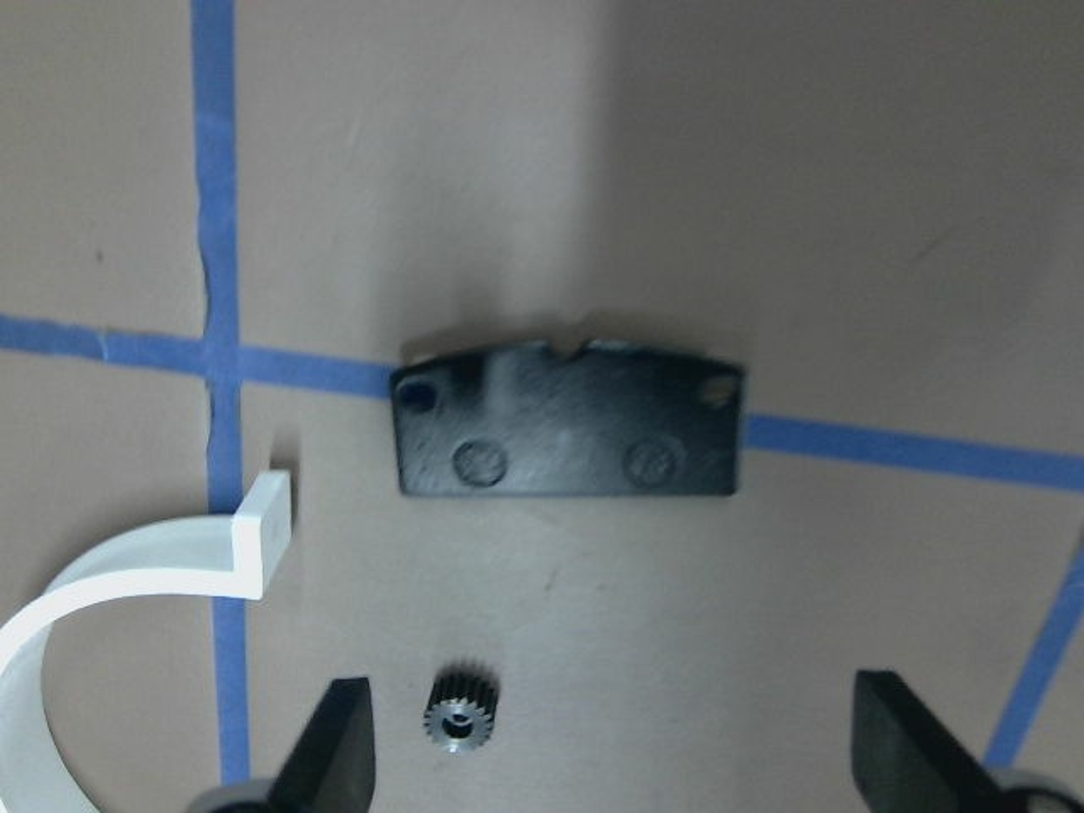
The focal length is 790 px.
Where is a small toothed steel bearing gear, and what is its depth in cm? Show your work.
Pixel: (461, 712)
Endpoints: (449, 749), (474, 674)
Size in pixels = √((474 - 449)² + (749 - 674)²) = 79 px
Actual size ≈ 2.4 cm
Depth = focal length · actual size / size in pixels = 790 · 2.4 / 79 = 24.0 cm
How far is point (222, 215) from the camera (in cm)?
19.4
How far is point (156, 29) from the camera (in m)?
0.179
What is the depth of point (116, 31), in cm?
17.9
